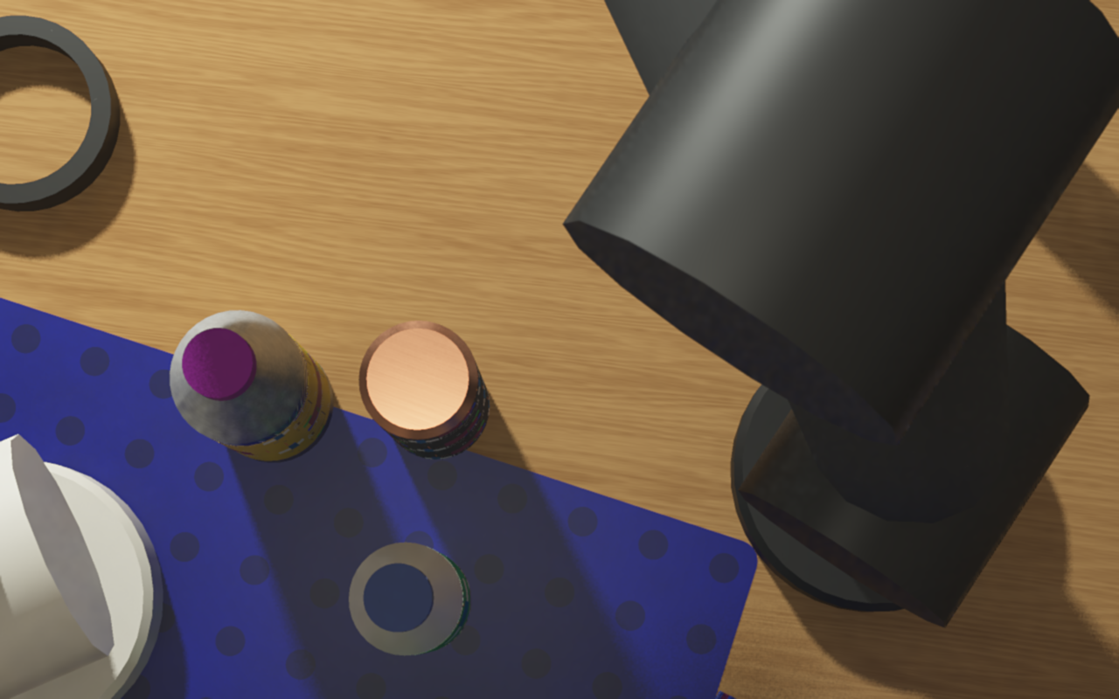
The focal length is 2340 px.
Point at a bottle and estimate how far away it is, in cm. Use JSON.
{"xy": [409, 599], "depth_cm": 101.9}
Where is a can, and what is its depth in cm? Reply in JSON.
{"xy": [425, 389], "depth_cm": 103.5}
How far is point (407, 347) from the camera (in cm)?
103.7
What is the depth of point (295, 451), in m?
1.14
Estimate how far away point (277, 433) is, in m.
1.05
